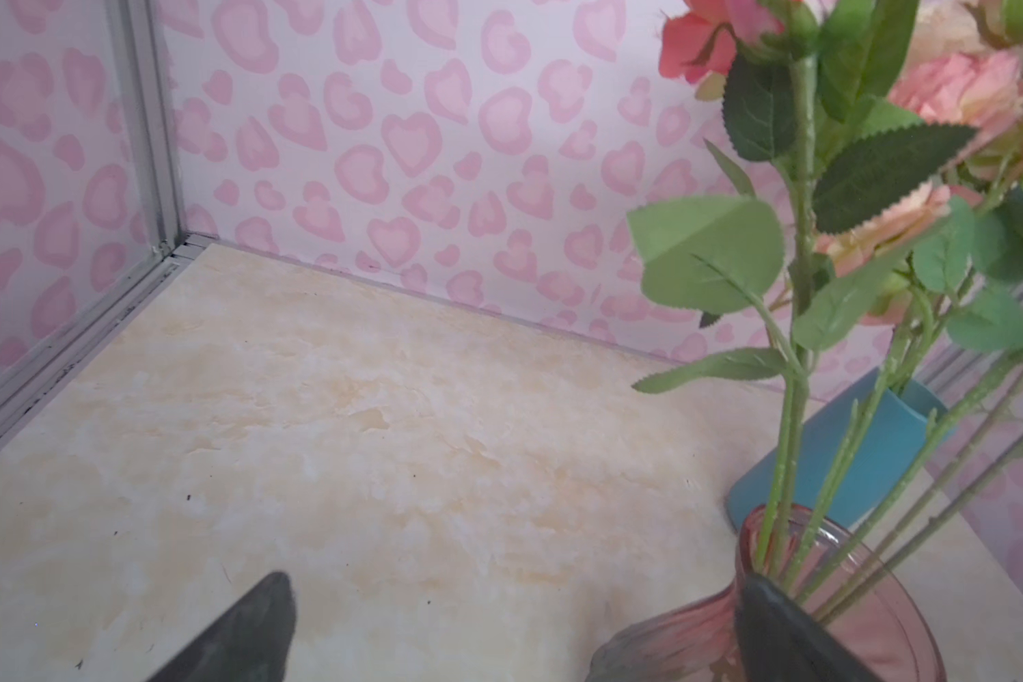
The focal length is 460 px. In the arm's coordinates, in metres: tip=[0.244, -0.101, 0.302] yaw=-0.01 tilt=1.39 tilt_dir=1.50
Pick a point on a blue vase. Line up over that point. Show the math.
Blue vase: at (898, 432)
Going straight down, the gripper lands: below the image
Offset right in the image ≈ 0.380 m
Offset up in the image ≈ 0.214 m
Image right, in the arm's axes = (cos(yaw), sin(yaw)) = (cos(-0.01), sin(-0.01)) = (1.000, -0.010)
Image up, in the arm's axes = (-sin(yaw), cos(yaw)) = (0.010, 1.000)
Move = offset right * image right + offset up * image up = 0.380 * (1.000, -0.010) + 0.214 * (0.010, 1.000) = (0.382, 0.210) m
Goal = tip + move = (0.244, -0.101) + (0.382, 0.210) = (0.626, 0.109) m
Length of the move = sqrt(0.382^2 + 0.210^2) = 0.436 m
Lined up before the move (within 0.02 m)? 0.436 >= 0.02, so no
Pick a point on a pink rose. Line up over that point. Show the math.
Pink rose: at (961, 88)
Going straight down, the gripper lands: below the image
Offset right in the image ≈ 0.174 m
Offset up in the image ≈ 0.174 m
Image right, in the arm's axes = (cos(yaw), sin(yaw)) = (cos(-0.01), sin(-0.01)) = (1.000, -0.010)
Image up, in the arm's axes = (-sin(yaw), cos(yaw)) = (0.010, 1.000)
Move = offset right * image right + offset up * image up = 0.174 * (1.000, -0.010) + 0.174 * (0.010, 1.000) = (0.176, 0.172) m
Goal = tip + move = (0.244, -0.101) + (0.176, 0.172) = (0.420, 0.071) m
Length of the move = sqrt(0.176^2 + 0.172^2) = 0.246 m
Lined up before the move (within 0.02 m)? 0.246 >= 0.02, so no
